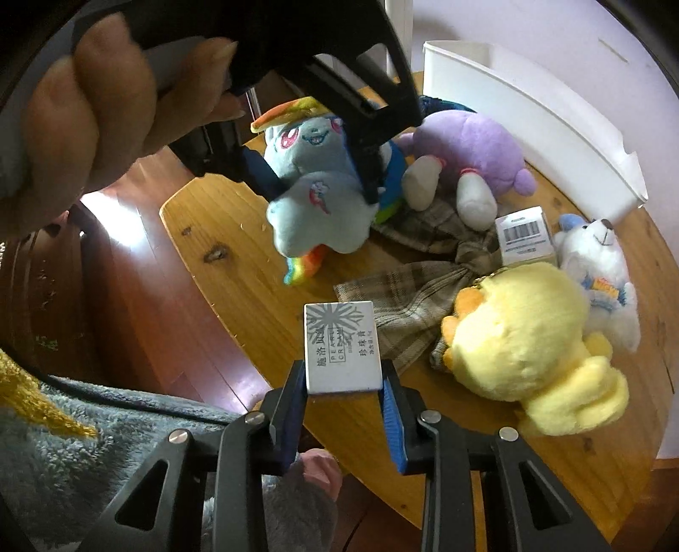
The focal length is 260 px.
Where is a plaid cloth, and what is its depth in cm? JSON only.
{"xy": [407, 292], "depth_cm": 20.4}
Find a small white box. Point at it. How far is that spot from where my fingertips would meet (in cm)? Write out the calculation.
Where the fingertips would meet: at (340, 365), depth ≈ 12.9 cm
Small white box: at (341, 352), depth ≈ 10.8 cm
Ahead = object depth − fingertip depth = 10.8 − 12.9 = -2.1 cm
Right of the fingertips ≈ 0.0 cm
Down from the fingertips ≈ -1.2 cm
Total distance = √(ahead² + right² + down²) = √((-2.1)² + 0.0² + (-1.2)²) = 2.4 cm
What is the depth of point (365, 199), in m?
0.164
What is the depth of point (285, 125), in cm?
16.4
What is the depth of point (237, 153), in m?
0.155
